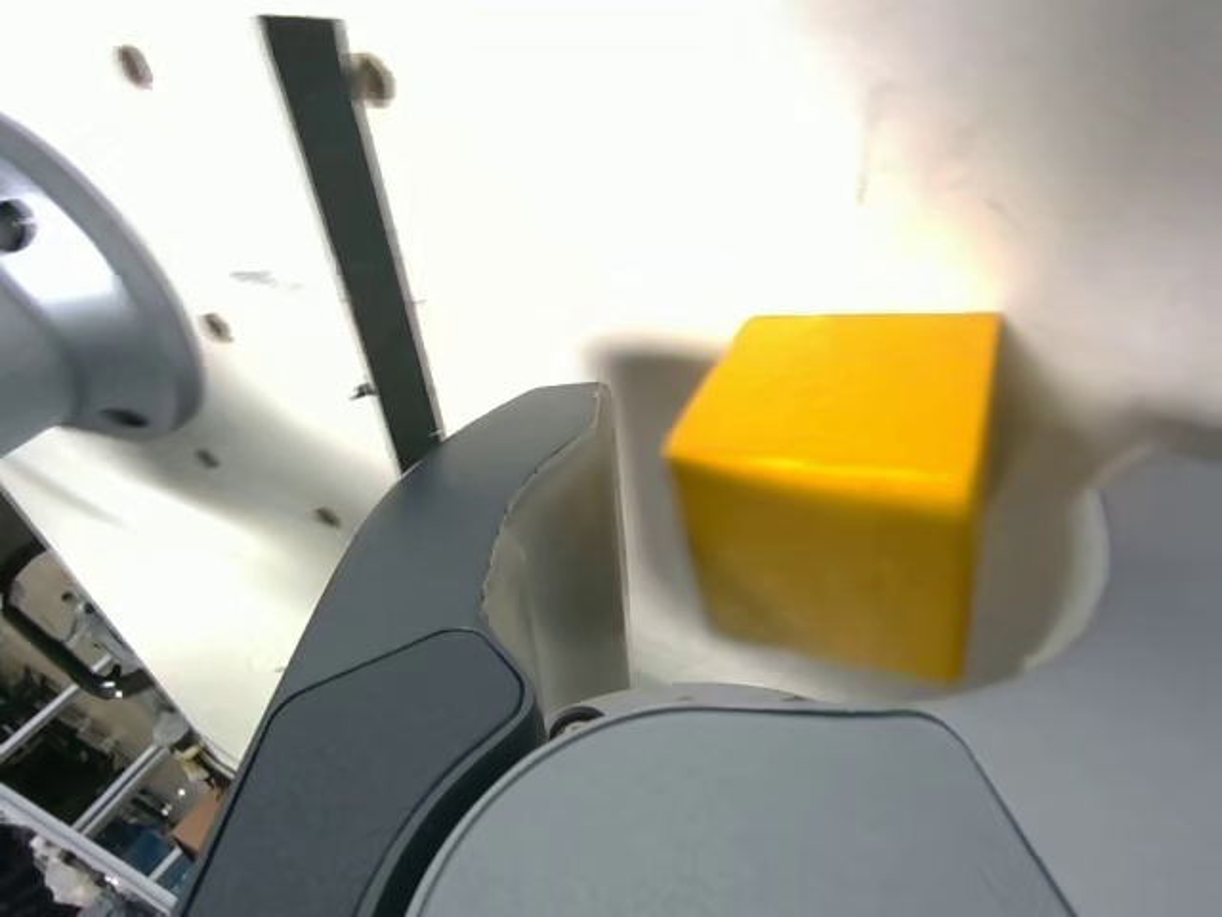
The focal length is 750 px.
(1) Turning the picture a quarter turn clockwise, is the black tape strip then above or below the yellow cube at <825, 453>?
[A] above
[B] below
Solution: A
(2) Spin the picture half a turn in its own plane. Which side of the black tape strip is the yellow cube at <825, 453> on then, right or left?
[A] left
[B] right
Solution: A
